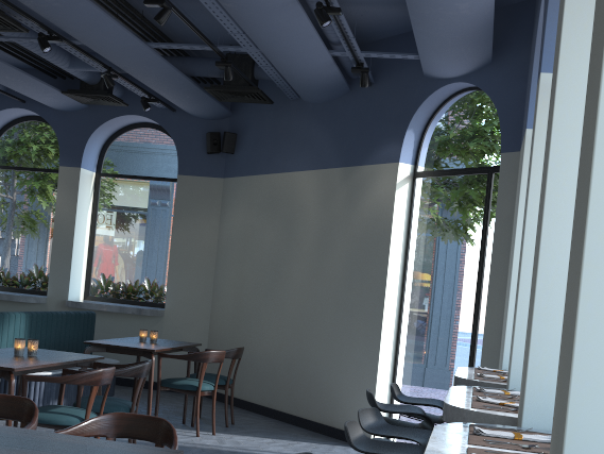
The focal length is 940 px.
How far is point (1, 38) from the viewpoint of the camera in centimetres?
892

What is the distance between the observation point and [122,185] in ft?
40.6

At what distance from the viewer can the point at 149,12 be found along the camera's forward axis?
9107 millimetres

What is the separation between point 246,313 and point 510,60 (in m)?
4.42

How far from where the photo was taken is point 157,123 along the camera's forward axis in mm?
12218

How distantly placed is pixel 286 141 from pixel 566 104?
714 cm

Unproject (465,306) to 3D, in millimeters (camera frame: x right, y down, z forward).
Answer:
(1417, 693, 8185)

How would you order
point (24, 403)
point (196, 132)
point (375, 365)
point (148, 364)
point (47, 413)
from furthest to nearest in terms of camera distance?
point (196, 132) > point (375, 365) > point (148, 364) > point (47, 413) > point (24, 403)

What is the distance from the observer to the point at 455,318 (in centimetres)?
827

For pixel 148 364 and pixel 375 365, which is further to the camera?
pixel 375 365

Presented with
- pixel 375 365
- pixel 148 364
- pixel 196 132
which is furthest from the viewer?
pixel 196 132

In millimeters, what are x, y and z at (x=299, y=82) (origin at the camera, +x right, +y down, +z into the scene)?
(-24, -1376, 9155)

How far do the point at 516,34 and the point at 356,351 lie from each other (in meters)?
3.23

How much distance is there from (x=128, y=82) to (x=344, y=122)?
2.42 meters

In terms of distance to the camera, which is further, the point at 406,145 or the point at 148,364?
the point at 406,145

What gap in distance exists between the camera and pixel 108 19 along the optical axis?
7768 millimetres

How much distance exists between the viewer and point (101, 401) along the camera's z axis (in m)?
6.65

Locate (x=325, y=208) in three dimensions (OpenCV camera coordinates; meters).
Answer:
(0.24, -0.18, 9.73)

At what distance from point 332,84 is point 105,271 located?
4654 millimetres

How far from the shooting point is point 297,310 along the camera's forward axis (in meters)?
9.93

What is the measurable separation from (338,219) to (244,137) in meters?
2.26

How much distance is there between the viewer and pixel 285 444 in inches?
332

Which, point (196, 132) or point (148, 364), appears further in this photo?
point (196, 132)
